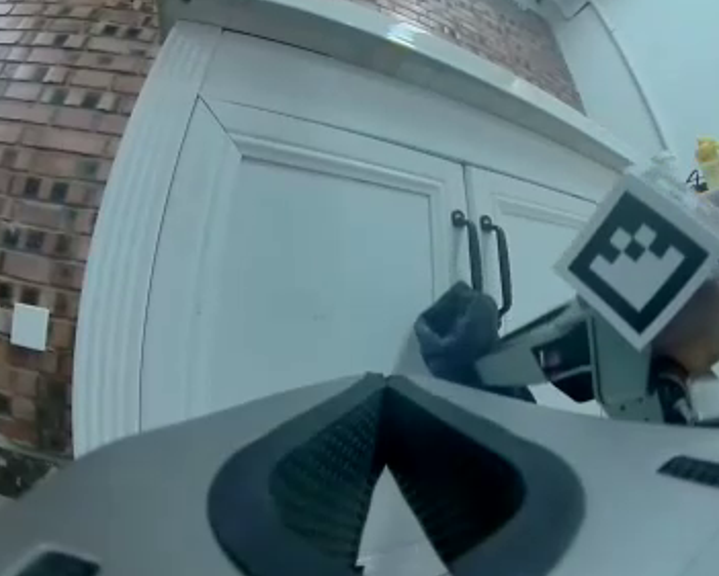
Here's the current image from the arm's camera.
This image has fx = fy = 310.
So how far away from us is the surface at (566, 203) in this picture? 16.6 inches
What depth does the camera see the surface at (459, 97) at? 13.9 inches
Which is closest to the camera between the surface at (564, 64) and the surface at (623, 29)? the surface at (623, 29)
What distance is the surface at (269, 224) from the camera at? 10.3 inches
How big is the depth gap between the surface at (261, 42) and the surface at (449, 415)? 7.0 inches
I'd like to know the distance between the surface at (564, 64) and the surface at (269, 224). 96.5 inches
